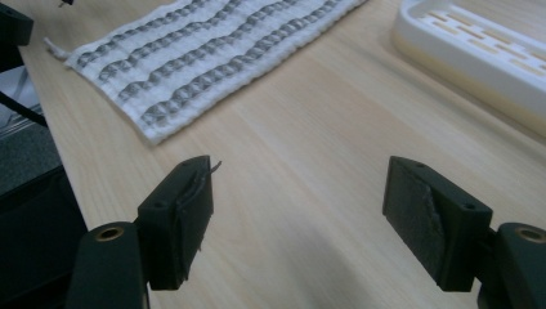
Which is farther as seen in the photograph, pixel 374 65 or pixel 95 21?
pixel 95 21

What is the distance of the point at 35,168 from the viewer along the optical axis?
968mm

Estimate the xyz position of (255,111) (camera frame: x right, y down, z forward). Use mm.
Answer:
(-12, -30, 193)

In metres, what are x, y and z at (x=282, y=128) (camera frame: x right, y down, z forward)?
(0.007, -0.017, 0.184)

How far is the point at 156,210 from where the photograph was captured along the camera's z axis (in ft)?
0.213

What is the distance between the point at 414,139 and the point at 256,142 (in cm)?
9.8

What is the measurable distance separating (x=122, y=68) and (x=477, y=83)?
0.850 ft

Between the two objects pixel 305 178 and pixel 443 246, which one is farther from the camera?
pixel 305 178

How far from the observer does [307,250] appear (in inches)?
5.49

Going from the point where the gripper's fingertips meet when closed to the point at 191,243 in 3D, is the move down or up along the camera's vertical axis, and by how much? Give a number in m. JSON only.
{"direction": "down", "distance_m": 0.018}

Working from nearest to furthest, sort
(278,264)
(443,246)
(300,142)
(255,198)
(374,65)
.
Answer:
(443,246) → (278,264) → (255,198) → (300,142) → (374,65)

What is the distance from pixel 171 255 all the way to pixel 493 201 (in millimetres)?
164

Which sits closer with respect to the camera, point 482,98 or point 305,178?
point 305,178

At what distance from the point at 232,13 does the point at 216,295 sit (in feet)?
0.779

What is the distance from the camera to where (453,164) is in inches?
6.40

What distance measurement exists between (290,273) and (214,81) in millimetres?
140

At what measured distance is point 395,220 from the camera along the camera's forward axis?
0.095 meters

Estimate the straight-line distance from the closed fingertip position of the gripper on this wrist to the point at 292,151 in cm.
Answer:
6.2

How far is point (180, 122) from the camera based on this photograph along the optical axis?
185 mm

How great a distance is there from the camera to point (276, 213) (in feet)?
0.497

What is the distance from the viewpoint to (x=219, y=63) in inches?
8.62

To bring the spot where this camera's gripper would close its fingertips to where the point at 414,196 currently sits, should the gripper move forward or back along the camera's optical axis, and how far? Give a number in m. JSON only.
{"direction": "back", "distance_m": 0.028}

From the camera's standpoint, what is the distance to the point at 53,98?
0.689 ft

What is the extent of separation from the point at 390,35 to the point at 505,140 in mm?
120

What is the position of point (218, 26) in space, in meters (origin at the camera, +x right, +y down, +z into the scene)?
(-0.049, -0.115, 0.250)

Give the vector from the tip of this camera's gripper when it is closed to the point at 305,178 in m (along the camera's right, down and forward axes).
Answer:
(0.010, 0.007, 0.050)

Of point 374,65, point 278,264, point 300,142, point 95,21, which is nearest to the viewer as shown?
point 278,264
